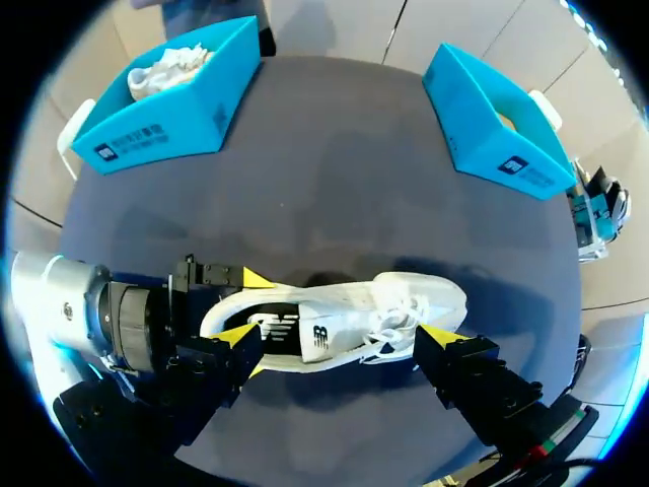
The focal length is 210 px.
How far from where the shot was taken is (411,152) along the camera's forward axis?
1.065ft

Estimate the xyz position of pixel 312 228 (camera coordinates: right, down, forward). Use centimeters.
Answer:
(-3.4, -2.6, 27.3)

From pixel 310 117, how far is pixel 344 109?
0.215ft

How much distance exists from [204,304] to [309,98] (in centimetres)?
38.2

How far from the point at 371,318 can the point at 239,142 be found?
12.42 inches

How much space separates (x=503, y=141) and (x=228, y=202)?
0.423 m

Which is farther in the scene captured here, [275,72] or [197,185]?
[275,72]

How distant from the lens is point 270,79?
0.326 metres

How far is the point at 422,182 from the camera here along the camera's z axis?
1.030 feet

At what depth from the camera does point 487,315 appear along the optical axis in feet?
0.934

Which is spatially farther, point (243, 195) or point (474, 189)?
point (474, 189)

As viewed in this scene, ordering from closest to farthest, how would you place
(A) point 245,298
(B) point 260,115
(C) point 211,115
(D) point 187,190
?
(A) point 245,298 → (C) point 211,115 → (D) point 187,190 → (B) point 260,115

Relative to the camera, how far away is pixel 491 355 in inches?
2.42

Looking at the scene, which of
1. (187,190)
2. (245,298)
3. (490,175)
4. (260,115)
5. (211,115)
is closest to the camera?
(245,298)

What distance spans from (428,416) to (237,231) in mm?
396

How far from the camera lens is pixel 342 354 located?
0.528 ft

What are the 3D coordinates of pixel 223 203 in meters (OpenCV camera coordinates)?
(-0.161, -0.064, 0.262)

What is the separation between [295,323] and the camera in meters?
0.211

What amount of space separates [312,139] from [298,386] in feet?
1.160

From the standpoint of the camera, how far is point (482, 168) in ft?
1.024

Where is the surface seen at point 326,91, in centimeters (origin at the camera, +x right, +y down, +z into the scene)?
(-2.6, -30.5, 33.2)

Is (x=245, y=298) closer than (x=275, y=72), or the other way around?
(x=245, y=298)

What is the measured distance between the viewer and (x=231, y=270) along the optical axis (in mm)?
195
